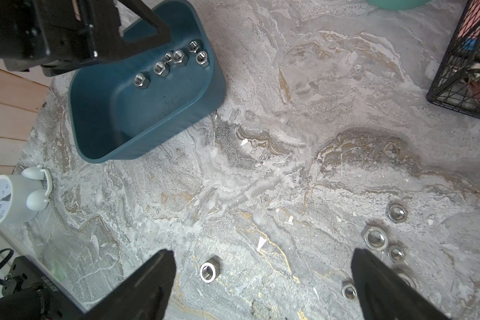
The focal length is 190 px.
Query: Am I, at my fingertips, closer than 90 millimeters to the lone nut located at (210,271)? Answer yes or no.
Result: no
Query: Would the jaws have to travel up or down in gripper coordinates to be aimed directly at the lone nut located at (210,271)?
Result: down
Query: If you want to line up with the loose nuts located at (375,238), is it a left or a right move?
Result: right
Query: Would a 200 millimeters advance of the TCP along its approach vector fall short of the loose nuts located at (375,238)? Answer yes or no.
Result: no
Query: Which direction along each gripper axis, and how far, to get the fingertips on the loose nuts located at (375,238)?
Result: right 129 millimeters, down 104 millimeters, forward 100 millimeters
